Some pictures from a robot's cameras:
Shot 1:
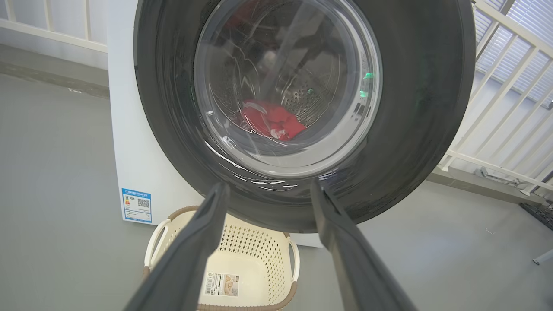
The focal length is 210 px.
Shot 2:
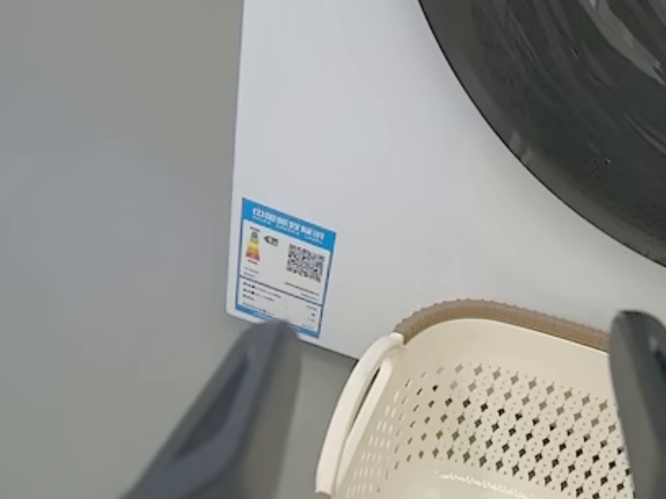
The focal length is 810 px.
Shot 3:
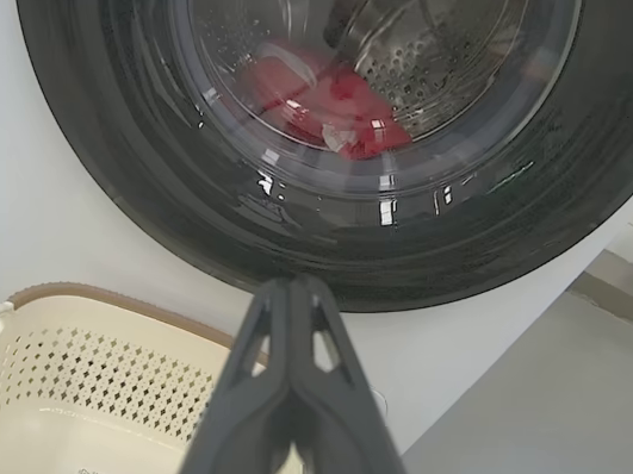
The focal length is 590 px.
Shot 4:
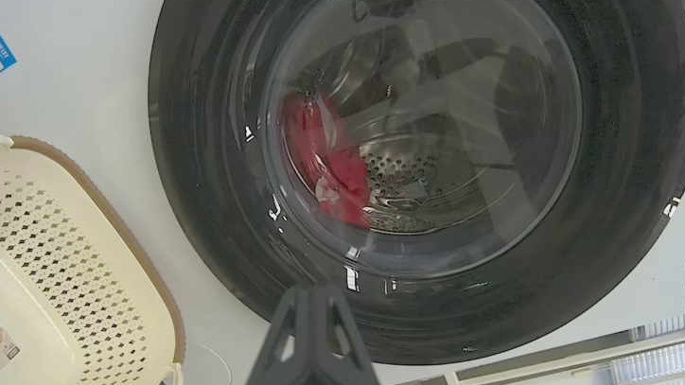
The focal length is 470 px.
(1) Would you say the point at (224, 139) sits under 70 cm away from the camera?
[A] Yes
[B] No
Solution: [A]
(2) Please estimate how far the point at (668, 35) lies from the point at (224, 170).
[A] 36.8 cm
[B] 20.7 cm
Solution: [A]
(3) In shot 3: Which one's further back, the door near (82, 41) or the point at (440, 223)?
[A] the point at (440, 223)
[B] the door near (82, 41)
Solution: [A]
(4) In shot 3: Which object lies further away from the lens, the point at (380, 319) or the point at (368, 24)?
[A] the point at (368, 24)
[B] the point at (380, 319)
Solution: [B]
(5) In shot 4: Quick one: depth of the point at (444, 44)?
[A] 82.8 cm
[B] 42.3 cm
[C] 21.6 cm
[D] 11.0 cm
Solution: [B]
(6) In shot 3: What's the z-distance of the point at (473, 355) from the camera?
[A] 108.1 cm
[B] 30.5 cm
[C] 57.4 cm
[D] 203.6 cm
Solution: [C]
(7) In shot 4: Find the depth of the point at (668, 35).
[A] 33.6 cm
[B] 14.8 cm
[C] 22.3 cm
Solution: [A]
